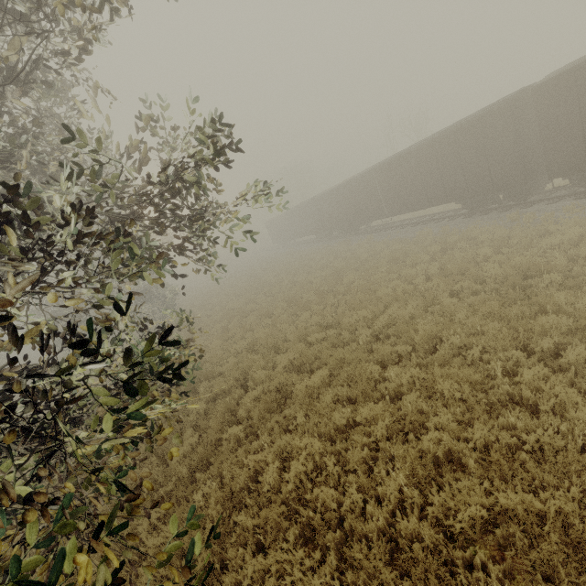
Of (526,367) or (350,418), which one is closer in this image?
(526,367)

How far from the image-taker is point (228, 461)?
632 cm

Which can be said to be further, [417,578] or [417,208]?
[417,208]

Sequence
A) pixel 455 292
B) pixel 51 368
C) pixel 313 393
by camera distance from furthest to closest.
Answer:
pixel 455 292
pixel 313 393
pixel 51 368

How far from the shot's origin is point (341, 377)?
24.7ft

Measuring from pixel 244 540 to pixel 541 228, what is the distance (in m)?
13.9

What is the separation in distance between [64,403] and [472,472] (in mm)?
4885

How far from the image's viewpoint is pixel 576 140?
11.0 metres

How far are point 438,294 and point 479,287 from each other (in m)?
1.21

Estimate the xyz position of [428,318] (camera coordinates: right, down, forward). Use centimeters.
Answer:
(405, 75, 878)

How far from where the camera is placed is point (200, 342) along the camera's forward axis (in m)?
16.0

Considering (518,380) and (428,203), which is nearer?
(518,380)

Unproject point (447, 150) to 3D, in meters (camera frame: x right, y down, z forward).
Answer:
(8.15, -7.52, 15.48)

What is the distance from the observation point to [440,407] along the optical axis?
5484 mm

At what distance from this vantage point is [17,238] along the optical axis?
4.07 m

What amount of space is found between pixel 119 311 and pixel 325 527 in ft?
13.9

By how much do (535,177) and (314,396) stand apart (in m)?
14.5

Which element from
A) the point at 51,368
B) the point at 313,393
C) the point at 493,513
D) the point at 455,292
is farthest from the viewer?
the point at 455,292

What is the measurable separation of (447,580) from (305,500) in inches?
96.8

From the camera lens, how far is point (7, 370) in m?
2.77

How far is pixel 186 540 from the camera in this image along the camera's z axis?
4918 millimetres

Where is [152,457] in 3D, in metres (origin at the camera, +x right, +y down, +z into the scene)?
(-3.70, 4.32, 7.71)
